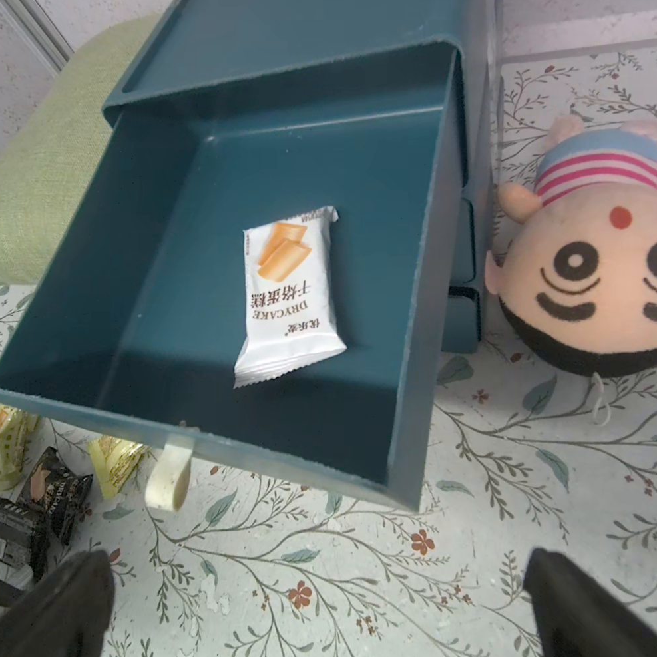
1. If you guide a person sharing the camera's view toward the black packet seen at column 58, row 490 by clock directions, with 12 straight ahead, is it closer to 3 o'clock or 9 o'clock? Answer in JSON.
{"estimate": "9 o'clock"}
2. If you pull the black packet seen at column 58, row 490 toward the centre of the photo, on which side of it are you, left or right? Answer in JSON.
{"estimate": "right"}
